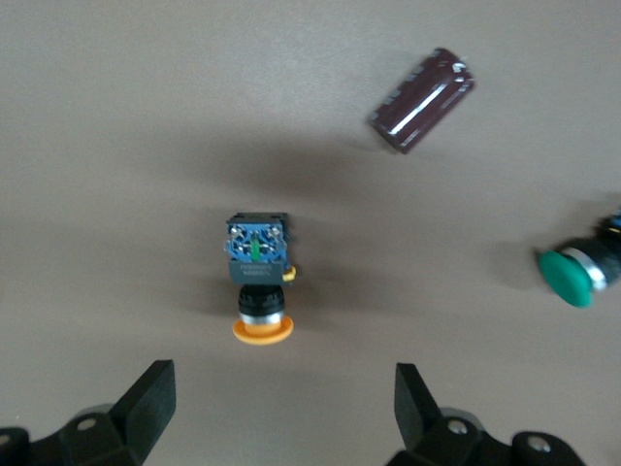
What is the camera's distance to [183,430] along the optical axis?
29.7 cm

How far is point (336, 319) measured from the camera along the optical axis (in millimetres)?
263

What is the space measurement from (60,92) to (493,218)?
27.8 cm

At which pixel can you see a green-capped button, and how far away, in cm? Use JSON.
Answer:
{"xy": [577, 274], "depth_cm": 21.8}

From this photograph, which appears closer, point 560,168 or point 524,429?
point 560,168

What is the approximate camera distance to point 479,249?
0.244m

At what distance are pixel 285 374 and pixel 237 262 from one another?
107 millimetres

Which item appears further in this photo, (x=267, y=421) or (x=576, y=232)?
(x=267, y=421)

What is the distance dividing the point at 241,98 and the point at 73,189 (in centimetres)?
12.6

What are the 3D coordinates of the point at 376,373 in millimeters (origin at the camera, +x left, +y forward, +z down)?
(-47, 275, 102)

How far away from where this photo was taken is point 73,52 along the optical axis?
0.218m

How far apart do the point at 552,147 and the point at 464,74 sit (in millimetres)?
80

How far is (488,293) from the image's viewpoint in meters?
0.253

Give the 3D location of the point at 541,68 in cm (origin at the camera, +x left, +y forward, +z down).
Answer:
(-13.0, 21.1, -9.4)

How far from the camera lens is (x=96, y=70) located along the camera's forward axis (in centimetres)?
22.0

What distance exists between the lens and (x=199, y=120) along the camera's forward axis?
22.7 cm

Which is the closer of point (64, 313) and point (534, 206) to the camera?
point (534, 206)

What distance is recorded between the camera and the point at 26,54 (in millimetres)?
219
